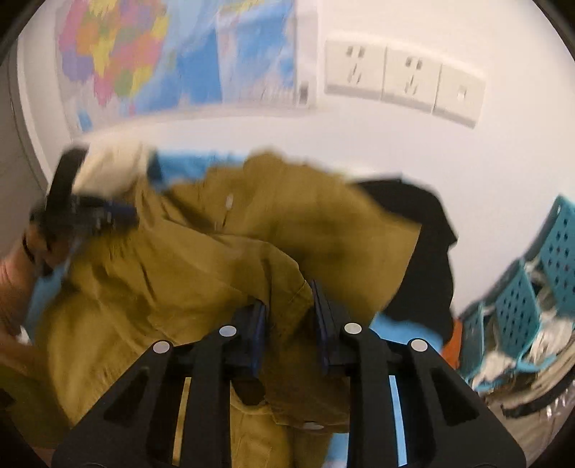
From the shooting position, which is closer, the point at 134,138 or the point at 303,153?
the point at 303,153

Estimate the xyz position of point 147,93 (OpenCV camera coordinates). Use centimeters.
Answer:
(-25.7, -26.0, 28.9)

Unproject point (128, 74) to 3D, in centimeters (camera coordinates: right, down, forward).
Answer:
(-30.4, -30.6, 26.0)

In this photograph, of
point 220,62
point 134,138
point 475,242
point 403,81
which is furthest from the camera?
point 134,138

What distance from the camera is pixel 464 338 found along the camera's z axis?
1.322 ft

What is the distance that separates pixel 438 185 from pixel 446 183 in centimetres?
1.3

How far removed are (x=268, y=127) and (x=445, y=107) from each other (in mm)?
246

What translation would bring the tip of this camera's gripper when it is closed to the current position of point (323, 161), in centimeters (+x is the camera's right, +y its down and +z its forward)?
(5.3, -14.2, 18.1)

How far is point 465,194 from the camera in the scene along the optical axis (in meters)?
0.254

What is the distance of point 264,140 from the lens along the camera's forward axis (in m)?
0.315

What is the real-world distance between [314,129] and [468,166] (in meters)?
0.228

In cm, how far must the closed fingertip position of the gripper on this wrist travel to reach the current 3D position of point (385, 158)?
24.2

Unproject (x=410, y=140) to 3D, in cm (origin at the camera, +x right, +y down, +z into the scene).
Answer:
(16.1, -12.2, 24.1)

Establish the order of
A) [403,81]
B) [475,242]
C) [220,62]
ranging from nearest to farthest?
[403,81]
[220,62]
[475,242]

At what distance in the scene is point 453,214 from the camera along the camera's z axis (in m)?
0.285

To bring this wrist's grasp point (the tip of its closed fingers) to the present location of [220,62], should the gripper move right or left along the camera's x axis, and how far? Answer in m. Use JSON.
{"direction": "left", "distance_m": 0.094}

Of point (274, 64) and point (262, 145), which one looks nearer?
point (274, 64)

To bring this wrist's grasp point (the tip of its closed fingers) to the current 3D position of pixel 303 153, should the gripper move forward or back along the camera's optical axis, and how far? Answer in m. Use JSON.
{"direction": "forward", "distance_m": 0.182}

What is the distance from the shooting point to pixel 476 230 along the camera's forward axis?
282 millimetres

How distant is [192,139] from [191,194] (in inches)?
5.73

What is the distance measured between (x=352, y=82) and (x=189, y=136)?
0.922ft

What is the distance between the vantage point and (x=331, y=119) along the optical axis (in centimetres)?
26.2

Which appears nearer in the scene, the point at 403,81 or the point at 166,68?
the point at 403,81

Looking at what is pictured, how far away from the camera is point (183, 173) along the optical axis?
37.4 cm

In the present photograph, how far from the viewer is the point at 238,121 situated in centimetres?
30.2

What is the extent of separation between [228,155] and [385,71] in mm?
274

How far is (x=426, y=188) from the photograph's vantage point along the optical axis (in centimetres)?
27.8
